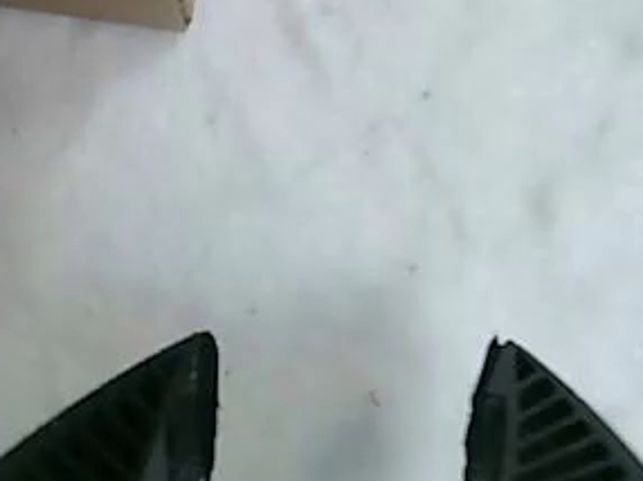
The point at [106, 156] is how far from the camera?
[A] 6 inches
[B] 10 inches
[A]
